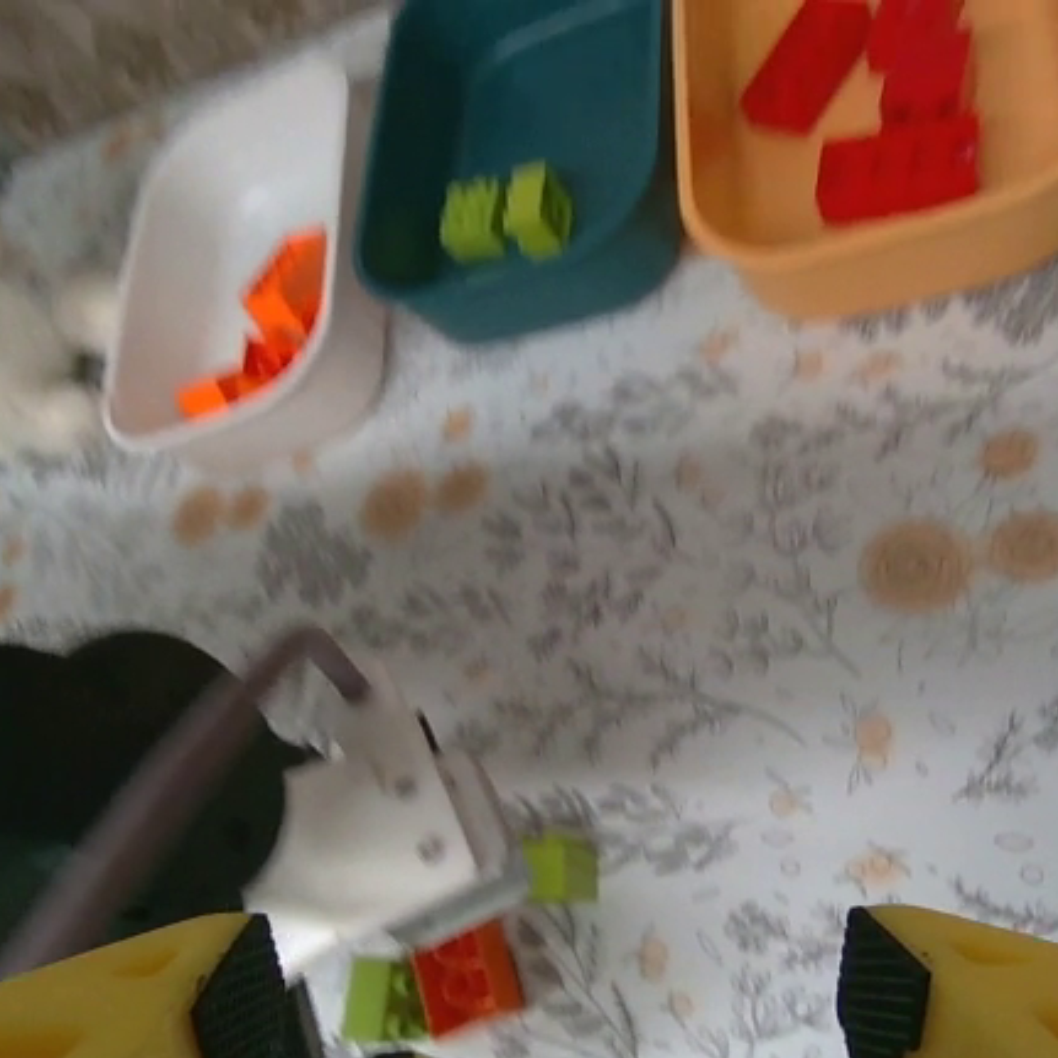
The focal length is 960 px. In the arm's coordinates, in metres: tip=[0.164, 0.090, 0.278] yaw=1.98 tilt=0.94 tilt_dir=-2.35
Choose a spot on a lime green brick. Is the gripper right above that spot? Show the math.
Lime green brick: pixel (560, 860)
Going straight down, the gripper lands at: (933, 983)
Gap right in the picture: about -0.121 m
Gap up in the picture: about 0.045 m
Picture right, in the arm's axes = (cos(yaw), sin(yaw)) = (cos(1.98), sin(1.98)) = (-0.398, 0.917)
Picture up, in the arm's axes = (-sin(yaw), cos(yaw)) = (-0.917, -0.398)
Move = gap right * picture right + gap up * picture up = -0.121 * (-0.398, 0.917) + 0.045 * (-0.917, -0.398) = (0.007, -0.129) m
Target = tip + move = (0.164, 0.090) + (0.007, -0.129) = (0.171, -0.039) m
Length of the move = sqrt(0.007^2 + (-0.129)^2) = 0.129 m
Lined up (within 0.02 m)? 0.129 >= 0.02, so no
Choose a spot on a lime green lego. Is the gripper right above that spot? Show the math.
Lime green lego: pixel (538, 214)
Going straight down, the gripper lands at: (933, 983)
Gap right in the picture: about -0.124 m
Gap up in the picture: about 0.356 m
Picture right, in the arm's axes = (cos(yaw), sin(yaw)) = (cos(1.98), sin(1.98)) = (-0.398, 0.917)
Picture up, in the arm's axes = (-sin(yaw), cos(yaw)) = (-0.917, -0.398)
Move = gap right * picture right + gap up * picture up = -0.124 * (-0.398, 0.917) + 0.356 * (-0.917, -0.398) = (-0.277, -0.255) m
Target = tip + move = (0.164, 0.090) + (-0.277, -0.255) = (-0.113, -0.165) m
Length of the move = sqrt((-0.277)^2 + (-0.255)^2) = 0.377 m
Lined up (within 0.02 m)? 0.377 >= 0.02, so no
